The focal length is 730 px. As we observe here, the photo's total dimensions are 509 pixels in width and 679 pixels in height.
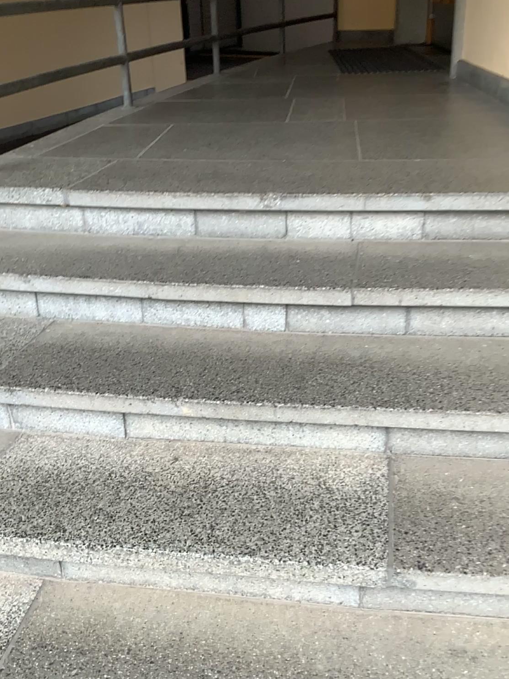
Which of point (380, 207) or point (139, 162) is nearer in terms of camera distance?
point (380, 207)

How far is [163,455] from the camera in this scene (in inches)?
65.7

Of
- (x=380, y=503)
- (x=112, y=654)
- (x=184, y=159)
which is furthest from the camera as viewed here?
(x=184, y=159)

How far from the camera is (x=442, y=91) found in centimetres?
385

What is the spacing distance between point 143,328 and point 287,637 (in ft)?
2.90

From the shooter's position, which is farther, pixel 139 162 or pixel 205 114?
pixel 205 114

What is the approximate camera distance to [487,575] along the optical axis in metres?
1.33

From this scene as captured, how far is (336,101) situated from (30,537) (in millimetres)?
2789

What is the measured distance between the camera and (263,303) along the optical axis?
1.87 metres

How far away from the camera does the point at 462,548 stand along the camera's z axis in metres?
1.35

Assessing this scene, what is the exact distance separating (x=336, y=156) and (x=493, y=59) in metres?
1.36

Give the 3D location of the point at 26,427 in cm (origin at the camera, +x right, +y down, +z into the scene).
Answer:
(-55, 21, 176)

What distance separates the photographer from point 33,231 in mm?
2222

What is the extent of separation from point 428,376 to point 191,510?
614 mm

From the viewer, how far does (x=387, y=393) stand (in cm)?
161

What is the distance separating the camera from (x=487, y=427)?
5.10ft

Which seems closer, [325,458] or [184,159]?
[325,458]

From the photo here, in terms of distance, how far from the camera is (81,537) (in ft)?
4.76

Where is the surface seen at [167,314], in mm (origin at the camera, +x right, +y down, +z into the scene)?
(-231, -67, 1942)

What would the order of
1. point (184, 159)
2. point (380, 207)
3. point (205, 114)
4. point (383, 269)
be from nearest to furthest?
point (383, 269) < point (380, 207) < point (184, 159) < point (205, 114)

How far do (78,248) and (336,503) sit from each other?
1086 mm

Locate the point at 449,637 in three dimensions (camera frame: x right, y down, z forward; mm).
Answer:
(358, 548, 1340)

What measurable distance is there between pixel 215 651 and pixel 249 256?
100 cm
